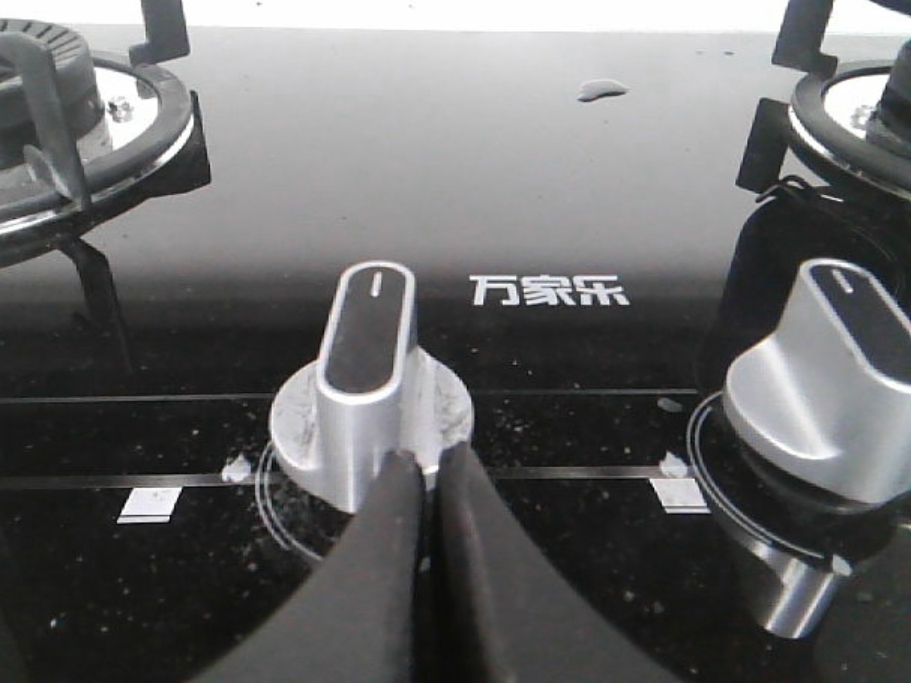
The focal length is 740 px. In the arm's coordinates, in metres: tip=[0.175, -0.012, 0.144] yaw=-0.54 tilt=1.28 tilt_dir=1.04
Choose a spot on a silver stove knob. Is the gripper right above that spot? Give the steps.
Silver stove knob: pixel (368, 376)
Where the gripper would land: (427, 645)
Gap right in the picture: about -0.010 m
Gap up in the picture: about 0.023 m
Picture right, in the arm's axes = (cos(yaw), sin(yaw)) = (cos(-0.54), sin(-0.54)) = (0.858, -0.514)
Picture up, in the arm's axes = (-sin(yaw), cos(yaw)) = (0.514, 0.858)
Move = gap right * picture right + gap up * picture up = -0.010 * (0.858, -0.514) + 0.023 * (0.514, 0.858) = (0.003, 0.025) m
Target = tip + move = (0.175, -0.012) + (0.003, 0.025) = (0.178, 0.013) m
Distance to move = sqrt(0.003^2 + 0.025^2) = 0.025 m
Lined up (within 0.02 m)? 0.025 >= 0.02, so no
